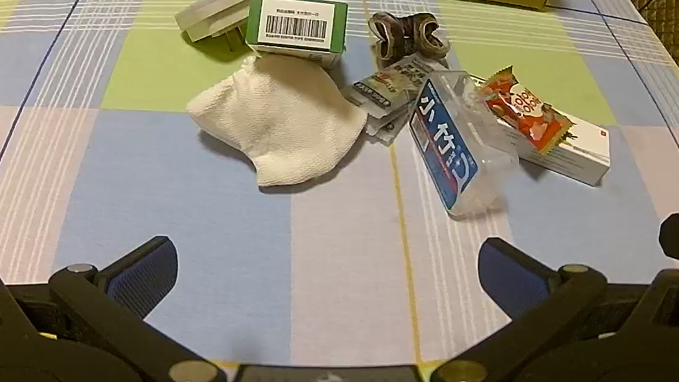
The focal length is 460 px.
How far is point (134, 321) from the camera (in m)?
0.072
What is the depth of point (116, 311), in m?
0.074
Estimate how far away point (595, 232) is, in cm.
29.5
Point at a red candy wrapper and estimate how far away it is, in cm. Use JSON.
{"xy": [510, 101], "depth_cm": 30.9}
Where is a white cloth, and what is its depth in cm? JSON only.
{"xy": [280, 109], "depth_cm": 28.2}
